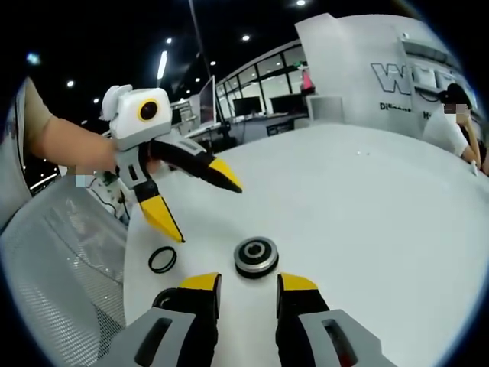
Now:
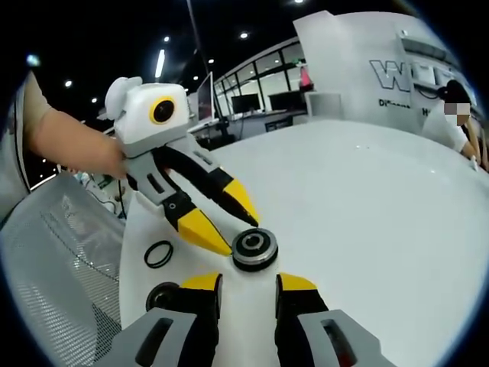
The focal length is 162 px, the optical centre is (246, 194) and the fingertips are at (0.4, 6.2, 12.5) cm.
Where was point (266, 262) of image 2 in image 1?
[267, 269]
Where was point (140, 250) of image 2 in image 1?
[143, 254]
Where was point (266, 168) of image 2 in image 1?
[267, 174]
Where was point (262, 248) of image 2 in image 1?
[263, 256]
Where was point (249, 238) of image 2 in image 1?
[251, 246]
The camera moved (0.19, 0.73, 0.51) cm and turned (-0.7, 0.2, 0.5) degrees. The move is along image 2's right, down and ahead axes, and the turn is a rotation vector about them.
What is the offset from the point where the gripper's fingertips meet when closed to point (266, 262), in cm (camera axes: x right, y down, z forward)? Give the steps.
Match in image 1: (267, 269)
Lens distortion: small
With the camera's turn undone = (267, 269) rotated by (0.7, -0.2, -0.5) degrees = (267, 266)
Disparity in y = 266 - 262 = 4 px, too small to triangulate
Estimated depth ≈ 12.7 cm
Right of the camera ≈ 1.6 cm
Down from the camera ≈ 5.7 cm
Offset = (right, down, depth) - fingertips = (1.6, 5.7, 12.7) - (0.4, 6.2, 12.5) = (1.2, -0.5, 0.2) cm
Would closing now pinch that exact spot? yes
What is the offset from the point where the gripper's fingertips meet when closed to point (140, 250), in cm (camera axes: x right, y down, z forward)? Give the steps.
Match in image 1: (143, 254)
Lens distortion: too large to triangulate
Estimated depth ≈ 18.4 cm
Right of the camera ≈ -15.1 cm
Down from the camera ≈ 7.9 cm
Offset = (right, down, depth) - fingertips = (-15.1, 7.9, 18.4) - (0.4, 6.2, 12.5) = (-15.5, 1.7, 5.9) cm
Would closing now pinch that exact spot? no
